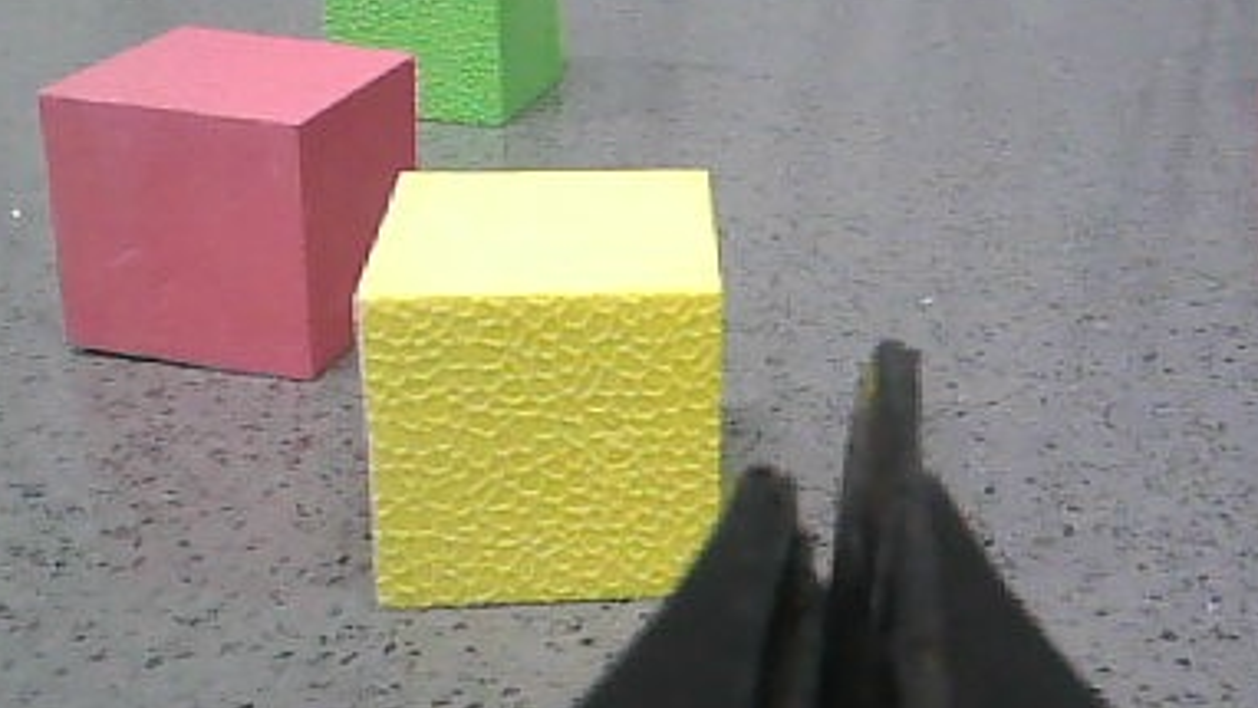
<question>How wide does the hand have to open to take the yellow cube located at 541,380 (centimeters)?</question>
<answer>Somewhere near 5.9 centimeters.</answer>
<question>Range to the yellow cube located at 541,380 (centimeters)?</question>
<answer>The depth is 27.1 centimeters.</answer>
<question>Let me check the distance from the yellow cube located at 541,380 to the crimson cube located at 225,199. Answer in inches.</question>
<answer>Close to 4.7 inches.</answer>
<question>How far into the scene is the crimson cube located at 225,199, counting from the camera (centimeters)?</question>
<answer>Estimated at 35.0 centimeters.</answer>
